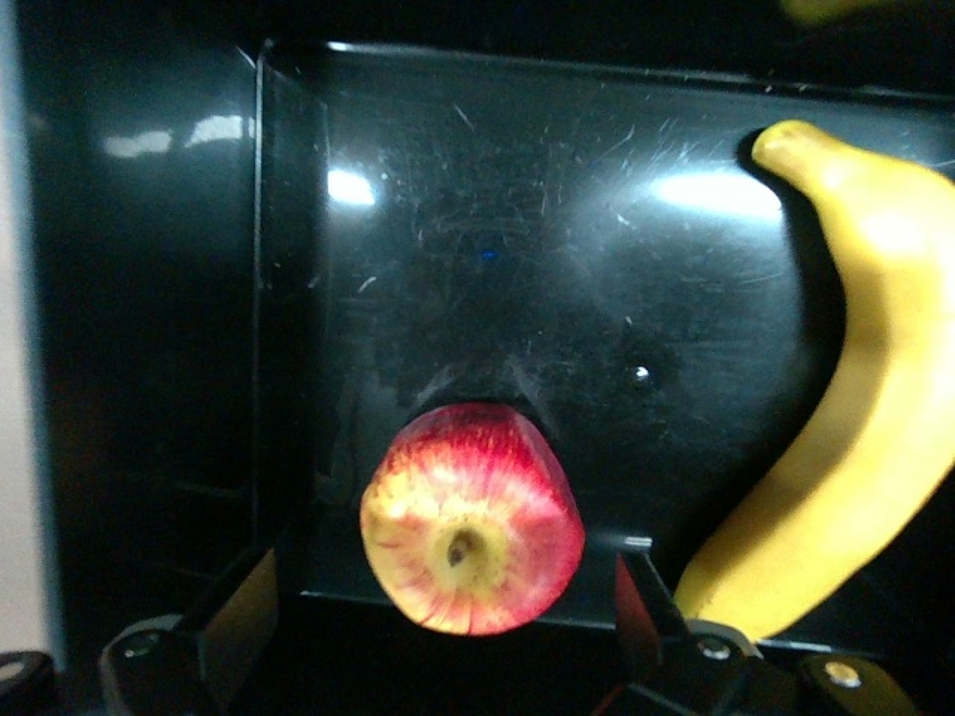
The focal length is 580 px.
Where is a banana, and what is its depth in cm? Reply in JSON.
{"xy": [873, 451], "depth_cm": 18.0}
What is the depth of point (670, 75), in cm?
19.7
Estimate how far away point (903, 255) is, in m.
0.171
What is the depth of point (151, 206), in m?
0.154
